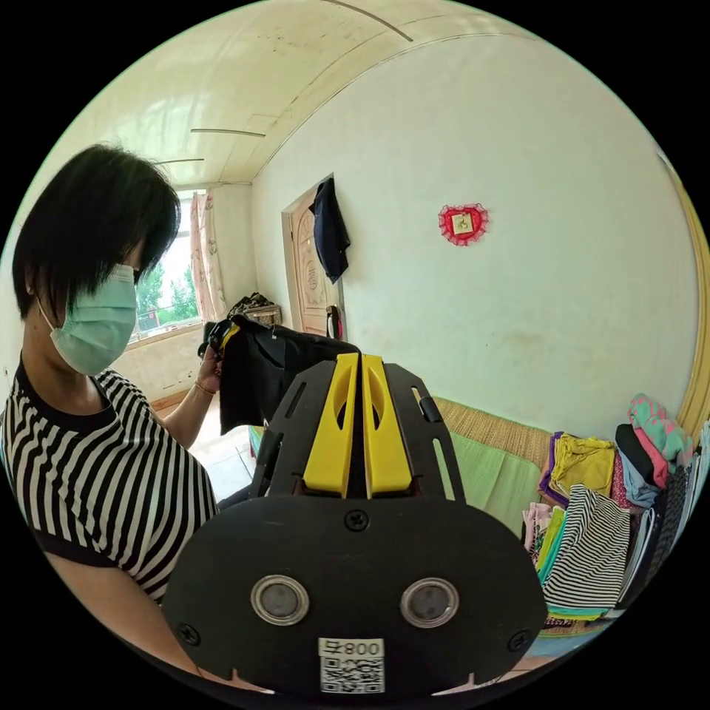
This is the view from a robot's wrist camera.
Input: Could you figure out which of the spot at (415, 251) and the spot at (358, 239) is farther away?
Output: spot at (358, 239)
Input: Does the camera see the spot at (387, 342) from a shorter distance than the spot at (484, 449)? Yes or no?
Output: No.
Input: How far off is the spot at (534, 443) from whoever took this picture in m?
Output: 0.859
